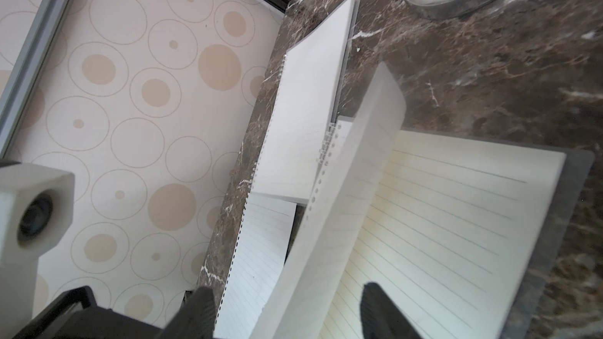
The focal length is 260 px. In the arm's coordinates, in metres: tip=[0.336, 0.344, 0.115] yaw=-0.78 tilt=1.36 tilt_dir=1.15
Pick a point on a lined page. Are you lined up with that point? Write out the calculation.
Lined page: at (463, 198)
Going straight down, the gripper lands at: (456, 322)
Offset right in the picture ≈ 0.027 m
Offset up in the picture ≈ 0.055 m
Picture right, in the arm's axes = (cos(yaw), sin(yaw)) = (cos(-0.78), sin(-0.78)) = (0.711, -0.703)
Picture up, in the arm's axes = (-sin(yaw), cos(yaw)) = (0.703, 0.711)
Move = offset right × picture right + offset up × picture up = 0.027 × (0.711, -0.703) + 0.055 × (0.703, 0.711) = (0.058, 0.020) m
New position = tip + move = (0.336, 0.344) + (0.058, 0.020) = (0.394, 0.364) m
Length of the move = √(0.058² + 0.020²) = 0.061 m
Lined up (within 0.02 m)? 0.061 ≥ 0.02, so no
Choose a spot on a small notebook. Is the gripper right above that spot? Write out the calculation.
Small notebook: at (285, 174)
Going straight down, the gripper lands at: (456, 322)
Offset right in the picture ≈ -0.161 m
Offset up in the picture ≈ 0.177 m
Picture right, in the arm's axes = (cos(yaw), sin(yaw)) = (cos(-0.78), sin(-0.78)) = (0.711, -0.703)
Picture up, in the arm's axes = (-sin(yaw), cos(yaw)) = (0.703, 0.711)
Move = offset right × picture right + offset up × picture up = -0.161 × (0.711, -0.703) + 0.177 × (0.703, 0.711) = (0.010, 0.239) m
New position = tip + move = (0.336, 0.344) + (0.010, 0.239) = (0.346, 0.583) m
Length of the move = √(0.010² + 0.239²) = 0.239 m
Lined up (within 0.02 m)? 0.239 ≥ 0.02, so no
